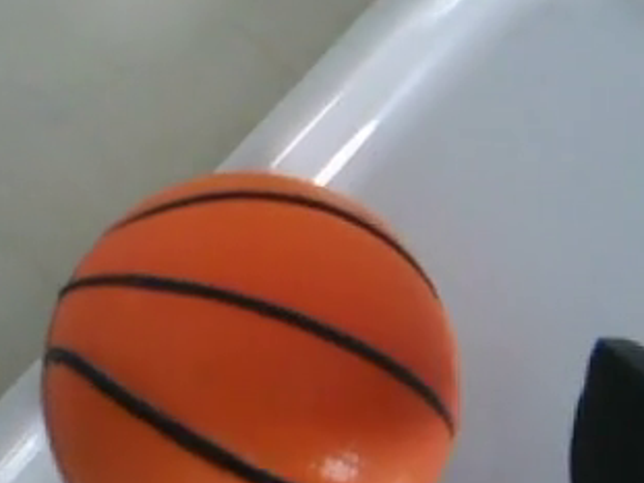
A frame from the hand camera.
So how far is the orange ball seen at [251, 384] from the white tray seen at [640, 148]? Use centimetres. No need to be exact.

Best guess: 10 centimetres.

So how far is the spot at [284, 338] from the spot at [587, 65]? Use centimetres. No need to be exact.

Best guess: 10 centimetres.

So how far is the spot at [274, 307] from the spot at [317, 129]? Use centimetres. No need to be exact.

Best guess: 7 centimetres.

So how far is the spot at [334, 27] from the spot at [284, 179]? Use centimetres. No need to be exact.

Best guess: 7 centimetres.

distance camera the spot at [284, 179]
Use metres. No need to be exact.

About 0.14 metres from the camera.

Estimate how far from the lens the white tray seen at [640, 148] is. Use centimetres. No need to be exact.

19 centimetres or so.

